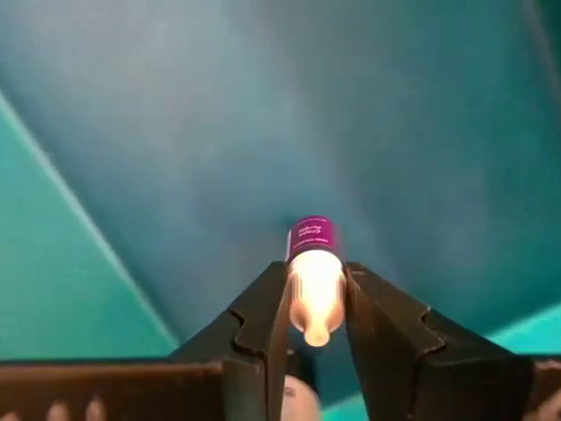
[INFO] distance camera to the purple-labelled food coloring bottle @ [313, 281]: 10 cm
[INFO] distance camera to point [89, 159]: 13 cm
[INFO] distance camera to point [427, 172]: 13 cm
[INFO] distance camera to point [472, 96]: 13 cm
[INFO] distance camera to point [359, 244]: 14 cm
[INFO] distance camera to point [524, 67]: 12 cm
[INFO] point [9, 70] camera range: 13 cm
